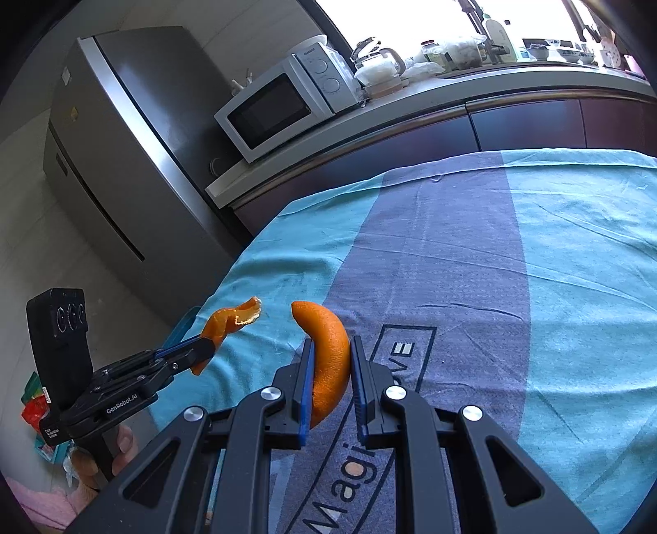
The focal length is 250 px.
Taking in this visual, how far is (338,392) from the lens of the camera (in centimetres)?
9.9

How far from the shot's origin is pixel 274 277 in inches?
11.95

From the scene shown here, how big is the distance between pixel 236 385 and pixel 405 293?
6.58 inches

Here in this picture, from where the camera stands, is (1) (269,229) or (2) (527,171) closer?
(2) (527,171)

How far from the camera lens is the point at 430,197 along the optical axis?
0.253 m

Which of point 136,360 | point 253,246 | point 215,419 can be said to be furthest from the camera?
point 253,246

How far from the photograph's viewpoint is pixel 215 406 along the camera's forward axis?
200 mm

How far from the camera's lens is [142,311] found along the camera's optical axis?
3.866 ft

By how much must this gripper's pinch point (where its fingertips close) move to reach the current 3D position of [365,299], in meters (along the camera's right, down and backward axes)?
(0.028, -0.025, -0.074)

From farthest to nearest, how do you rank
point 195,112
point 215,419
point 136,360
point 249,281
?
point 195,112 > point 249,281 > point 136,360 > point 215,419

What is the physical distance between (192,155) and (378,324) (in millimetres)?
827

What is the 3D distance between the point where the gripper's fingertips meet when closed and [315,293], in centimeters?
11.8

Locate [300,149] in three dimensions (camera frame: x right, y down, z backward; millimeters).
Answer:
(-72, -331, -551)

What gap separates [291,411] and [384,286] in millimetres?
147

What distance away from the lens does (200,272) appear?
851mm

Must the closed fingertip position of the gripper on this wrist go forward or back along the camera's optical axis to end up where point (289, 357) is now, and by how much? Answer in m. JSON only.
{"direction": "forward", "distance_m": 0.071}

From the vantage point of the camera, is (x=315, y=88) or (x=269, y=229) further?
(x=315, y=88)

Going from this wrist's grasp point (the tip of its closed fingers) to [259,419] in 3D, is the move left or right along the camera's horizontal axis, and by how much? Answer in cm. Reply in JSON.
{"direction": "left", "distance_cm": 2.1}

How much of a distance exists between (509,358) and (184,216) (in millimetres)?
820

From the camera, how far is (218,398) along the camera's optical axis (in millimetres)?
205

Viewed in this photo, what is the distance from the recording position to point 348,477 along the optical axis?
111 millimetres

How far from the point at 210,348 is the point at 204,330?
17mm

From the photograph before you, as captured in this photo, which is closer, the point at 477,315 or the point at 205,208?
the point at 477,315

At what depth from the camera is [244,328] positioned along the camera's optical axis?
10.28 inches

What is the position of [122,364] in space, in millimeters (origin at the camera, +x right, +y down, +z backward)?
(-189, 73, -164)

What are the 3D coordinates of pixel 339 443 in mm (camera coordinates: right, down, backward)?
(6, 94, -129)

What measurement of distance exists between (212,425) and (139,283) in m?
1.369
